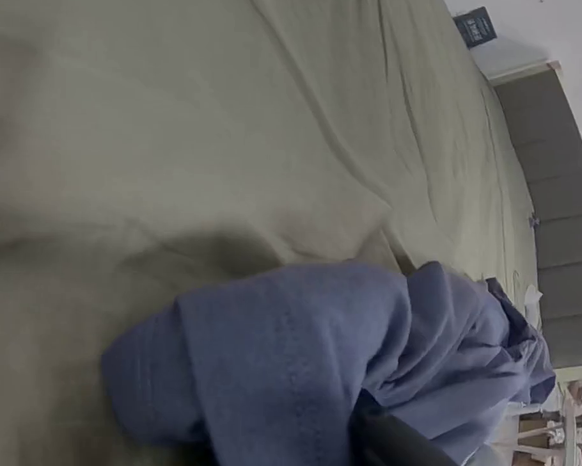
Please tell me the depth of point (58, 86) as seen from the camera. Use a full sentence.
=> Point (58, 86) has a depth from the camera of 78 mm.
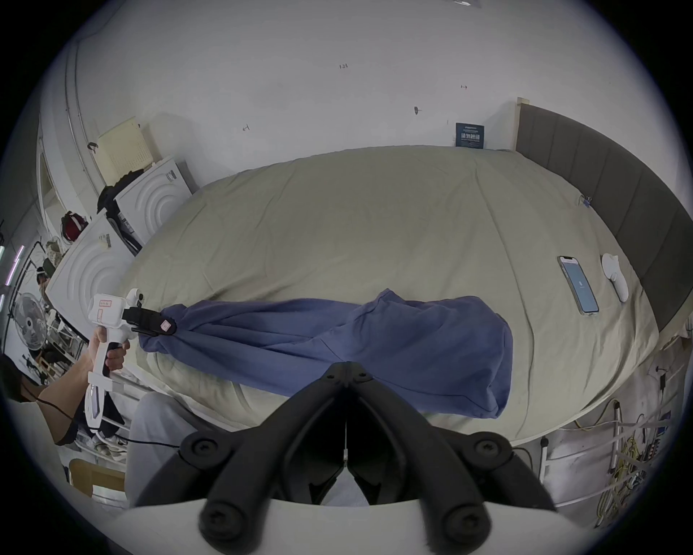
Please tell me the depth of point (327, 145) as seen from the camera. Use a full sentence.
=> Point (327, 145) has a depth from the camera of 999 mm.
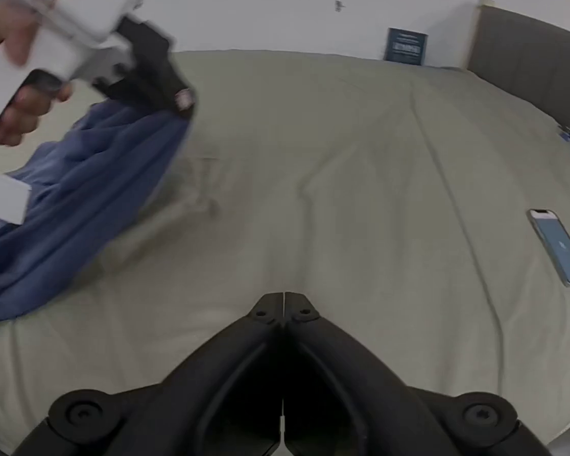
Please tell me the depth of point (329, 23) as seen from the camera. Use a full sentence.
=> Point (329, 23) has a depth from the camera of 898 mm.
